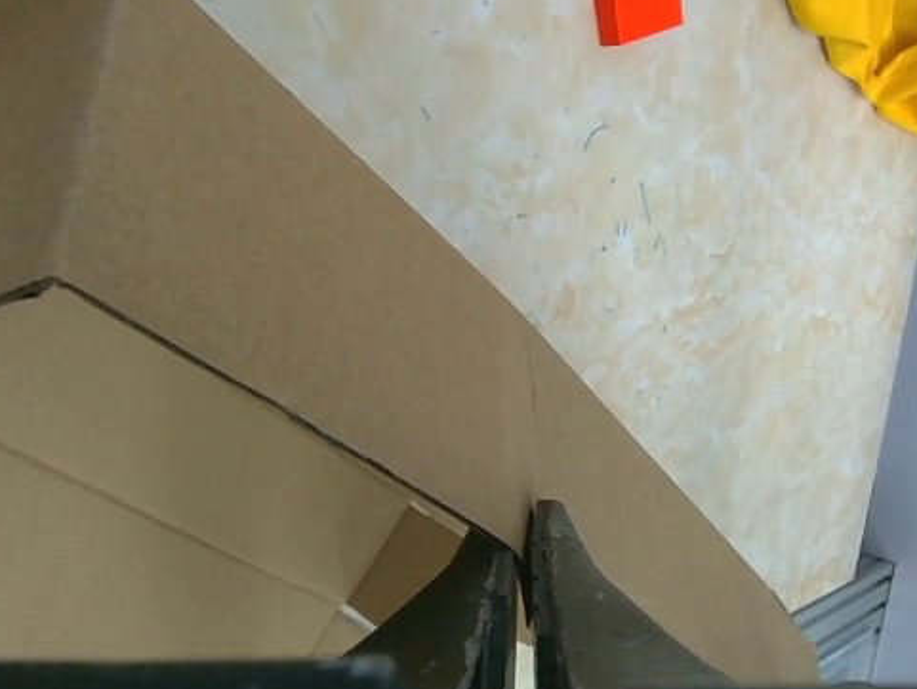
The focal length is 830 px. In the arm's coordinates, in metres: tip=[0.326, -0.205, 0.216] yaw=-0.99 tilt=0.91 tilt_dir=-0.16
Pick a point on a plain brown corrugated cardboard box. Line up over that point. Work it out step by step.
Plain brown corrugated cardboard box: pixel (37, 270)
Going straight down, the gripper lands at: (161, 361)
Offset right in the picture ≈ -0.074 m
Offset up in the picture ≈ 0.048 m
Picture right, in the arm's axes = (cos(yaw), sin(yaw)) = (cos(-0.99), sin(-0.99)) = (0.549, -0.836)
Picture up, in the arm's axes = (-sin(yaw), cos(yaw)) = (0.836, 0.549)
Move = offset right × picture right + offset up × picture up = -0.074 × (0.549, -0.836) + 0.048 × (0.836, 0.549) = (0.000, 0.088) m
Goal = tip + move = (0.326, -0.205) + (0.000, 0.088) = (0.326, -0.117) m
Distance to move = √(0.000² + 0.088²) = 0.088 m
Lined up to begin with (within 0.02 m)? 0.088 ≥ 0.02, so no
